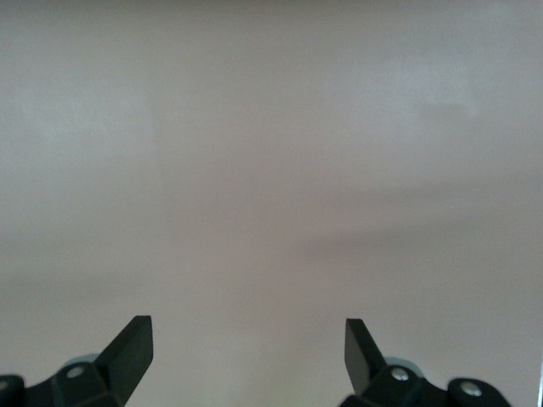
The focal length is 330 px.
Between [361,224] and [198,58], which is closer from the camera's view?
[198,58]

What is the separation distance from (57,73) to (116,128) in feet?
0.395

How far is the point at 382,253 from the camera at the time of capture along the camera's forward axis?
62.7 cm

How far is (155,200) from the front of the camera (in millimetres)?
568

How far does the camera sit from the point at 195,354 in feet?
2.057

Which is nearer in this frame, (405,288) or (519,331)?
(405,288)

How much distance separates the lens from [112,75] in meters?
0.525

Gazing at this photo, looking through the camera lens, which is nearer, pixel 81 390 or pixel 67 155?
pixel 81 390

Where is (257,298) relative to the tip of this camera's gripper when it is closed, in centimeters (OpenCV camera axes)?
(-2.0, 11.7, 45.4)

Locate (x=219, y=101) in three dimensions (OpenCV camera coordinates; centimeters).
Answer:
(-9.1, -17.3, 54.8)

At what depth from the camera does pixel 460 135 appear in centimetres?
60.0

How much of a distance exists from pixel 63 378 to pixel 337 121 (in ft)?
1.784

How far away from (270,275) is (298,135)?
26.2cm

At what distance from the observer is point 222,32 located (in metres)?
0.529

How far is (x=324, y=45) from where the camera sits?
21.58 inches

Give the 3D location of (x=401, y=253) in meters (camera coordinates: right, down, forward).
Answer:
(0.247, 0.093, 0.631)

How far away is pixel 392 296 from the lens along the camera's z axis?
2.116 ft

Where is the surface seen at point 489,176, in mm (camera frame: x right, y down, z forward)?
(410, -53, 620)

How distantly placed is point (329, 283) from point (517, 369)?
47.4 centimetres

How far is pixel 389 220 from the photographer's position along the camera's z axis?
0.616 m

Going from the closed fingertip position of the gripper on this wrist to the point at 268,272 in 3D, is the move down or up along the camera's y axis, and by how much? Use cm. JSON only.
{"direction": "down", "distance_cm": 6.6}

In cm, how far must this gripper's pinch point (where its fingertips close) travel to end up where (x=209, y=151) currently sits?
43.7

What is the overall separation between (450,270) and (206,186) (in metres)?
0.501

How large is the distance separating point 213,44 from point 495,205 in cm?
59.8

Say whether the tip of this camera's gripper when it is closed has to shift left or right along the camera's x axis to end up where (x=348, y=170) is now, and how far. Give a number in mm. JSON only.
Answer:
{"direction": "right", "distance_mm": 145}

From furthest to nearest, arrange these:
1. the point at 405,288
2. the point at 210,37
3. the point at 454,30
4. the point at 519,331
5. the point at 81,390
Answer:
the point at 519,331 > the point at 405,288 > the point at 454,30 > the point at 210,37 > the point at 81,390

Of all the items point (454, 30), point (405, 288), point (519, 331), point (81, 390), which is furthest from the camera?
point (519, 331)
